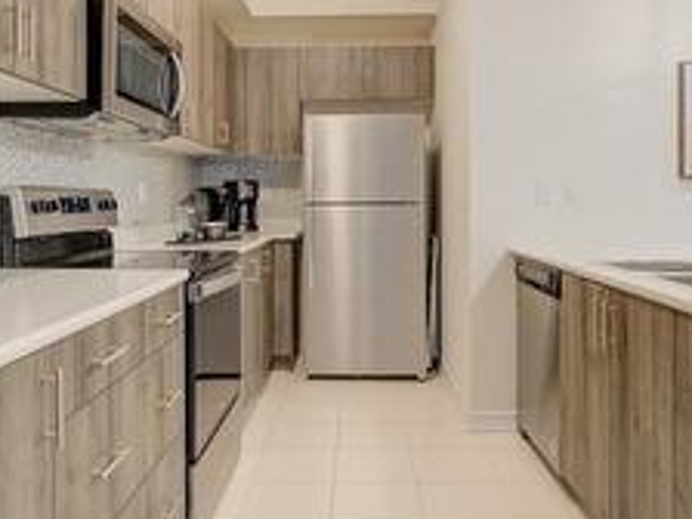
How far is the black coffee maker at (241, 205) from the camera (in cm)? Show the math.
Edge pixels: (241, 178), (241, 232)
Physical size ≈ 34.9 cm
Size in pixels = 232 - 178 = 54 px
Focal length ≈ 770 px
Depth = focal length · physical size / size in pixels = 770 · 34.9 / 54 = 497.6 cm
